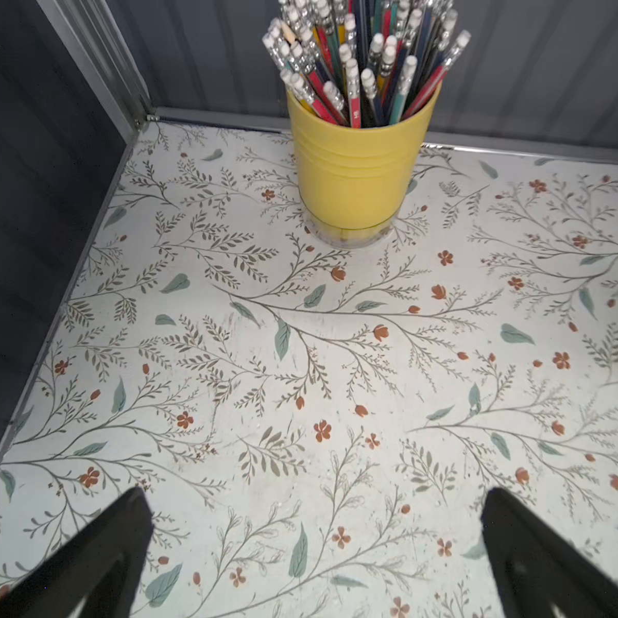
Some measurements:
Q: After going 0.5 m forward, am I still short of the yellow pencil cup? Reply YES or NO.
A: NO
Q: Work out how much the end effector should move sideways and vertically to point at the yellow pencil cup.
A: Roughly 0.029 m right and 0.061 m up.
